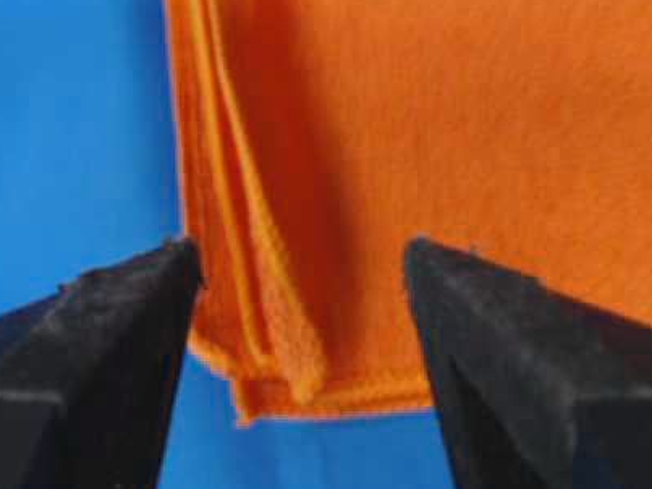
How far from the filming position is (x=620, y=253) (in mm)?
245

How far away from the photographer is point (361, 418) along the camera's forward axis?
0.256 meters

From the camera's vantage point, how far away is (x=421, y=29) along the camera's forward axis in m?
0.259

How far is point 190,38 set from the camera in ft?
0.892

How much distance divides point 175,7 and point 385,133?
66 mm

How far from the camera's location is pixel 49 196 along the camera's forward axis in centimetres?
27.7

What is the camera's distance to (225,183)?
0.258 metres

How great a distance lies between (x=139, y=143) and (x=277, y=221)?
0.048 m

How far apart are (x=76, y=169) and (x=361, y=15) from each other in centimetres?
8.5

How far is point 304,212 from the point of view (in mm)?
256

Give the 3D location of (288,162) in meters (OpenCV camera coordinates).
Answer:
(-0.009, -0.020, 0.258)

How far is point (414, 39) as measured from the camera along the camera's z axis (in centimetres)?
25.9

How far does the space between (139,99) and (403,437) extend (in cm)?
11.1

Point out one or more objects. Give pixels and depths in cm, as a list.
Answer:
- towel (482, 54): 25.6 cm

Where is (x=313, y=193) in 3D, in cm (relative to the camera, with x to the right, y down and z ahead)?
(-0.3, -1.2, 25.7)
